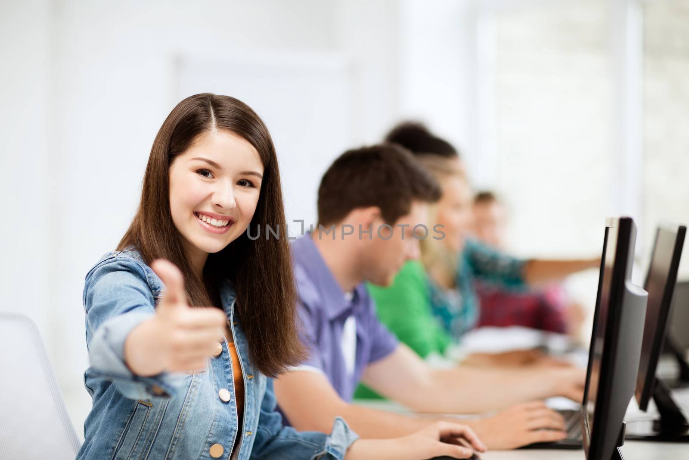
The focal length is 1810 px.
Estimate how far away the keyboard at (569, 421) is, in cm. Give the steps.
Opposite edges: (522, 448), (582, 447)
Actual size: about 8.9 cm
Size in the image = sqrt((582 - 522)^2 + (448 - 447)^2) = 60 px
Distance from the camera = focal length * actual size / size in the image = 1810 * 8.9 / 60 = 268.5 cm
